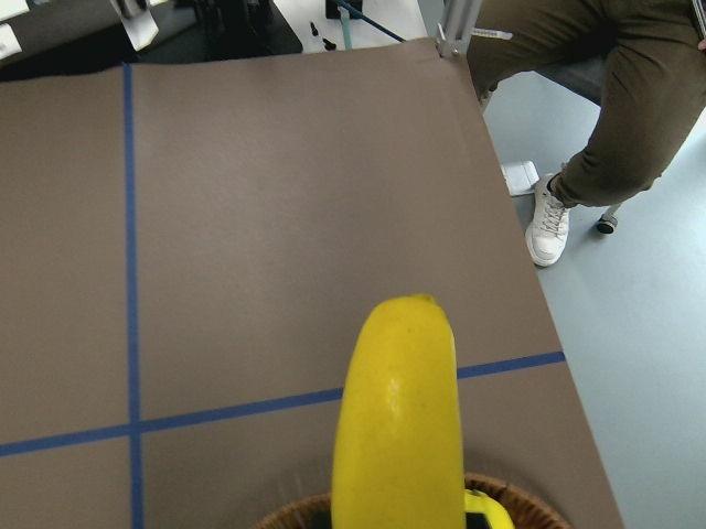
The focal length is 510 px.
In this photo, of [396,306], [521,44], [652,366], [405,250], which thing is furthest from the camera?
[652,366]

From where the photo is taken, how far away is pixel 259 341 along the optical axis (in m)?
0.477

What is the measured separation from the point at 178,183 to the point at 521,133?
131.4 centimetres

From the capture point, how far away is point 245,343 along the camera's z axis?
18.74 inches

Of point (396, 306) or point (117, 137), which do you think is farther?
point (117, 137)

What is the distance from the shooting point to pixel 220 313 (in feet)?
1.593

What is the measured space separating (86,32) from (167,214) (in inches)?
12.78

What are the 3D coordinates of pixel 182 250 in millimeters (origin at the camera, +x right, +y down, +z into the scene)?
(-170, -12, 508)

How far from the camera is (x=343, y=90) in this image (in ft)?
1.946

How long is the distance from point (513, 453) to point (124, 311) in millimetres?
380

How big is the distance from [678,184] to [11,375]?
1760 mm

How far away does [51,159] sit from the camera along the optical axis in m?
0.542

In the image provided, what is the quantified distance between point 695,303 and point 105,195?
152.2 centimetres

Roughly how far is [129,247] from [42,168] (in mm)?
139

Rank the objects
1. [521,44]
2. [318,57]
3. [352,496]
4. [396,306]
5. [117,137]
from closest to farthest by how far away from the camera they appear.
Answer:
[352,496] < [396,306] < [117,137] < [318,57] < [521,44]

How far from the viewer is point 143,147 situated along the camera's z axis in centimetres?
55.2

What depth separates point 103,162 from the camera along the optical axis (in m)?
0.543

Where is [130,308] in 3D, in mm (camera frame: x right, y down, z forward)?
(-212, 43, 484)

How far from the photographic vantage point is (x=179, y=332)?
18.77 inches

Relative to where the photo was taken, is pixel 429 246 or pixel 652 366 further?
pixel 652 366

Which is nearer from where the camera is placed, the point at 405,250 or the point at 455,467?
the point at 455,467

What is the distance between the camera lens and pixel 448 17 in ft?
1.893

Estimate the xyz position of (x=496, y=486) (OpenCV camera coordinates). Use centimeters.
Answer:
(11.1, 17.4, 39.5)
